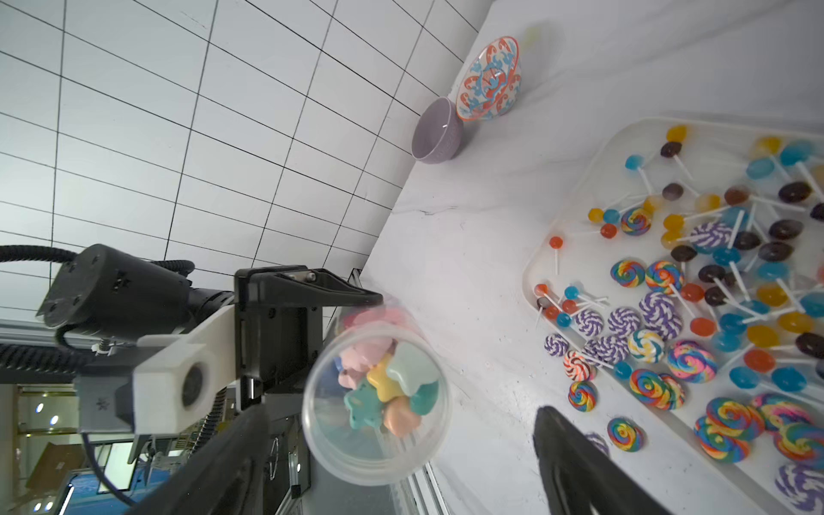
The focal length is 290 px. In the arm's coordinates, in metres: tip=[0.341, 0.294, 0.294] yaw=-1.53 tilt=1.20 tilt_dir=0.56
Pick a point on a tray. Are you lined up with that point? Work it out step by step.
Tray: pixel (528, 282)
Spot straight below the gripper: (654, 421)
Error right in the picture: about -0.086 m
Error up in the picture: about 0.147 m
Picture right, in the arm's axes = (cos(yaw), sin(yaw)) = (cos(-1.53), sin(-1.53)) = (0.041, -0.999)
Picture up, in the arm's axes = (-sin(yaw), cos(yaw)) = (0.999, 0.041)
Move = error right * picture right + error up * picture up = -0.086 * (0.041, -0.999) + 0.147 * (0.999, 0.041) = (0.143, 0.092) m
New position = tip + move = (0.341, 0.294) + (0.143, 0.092) = (0.484, 0.386) m
Distance to move = sqrt(0.143^2 + 0.092^2) = 0.170 m
Lined up (within 0.02 m)? 0.170 >= 0.02, so no
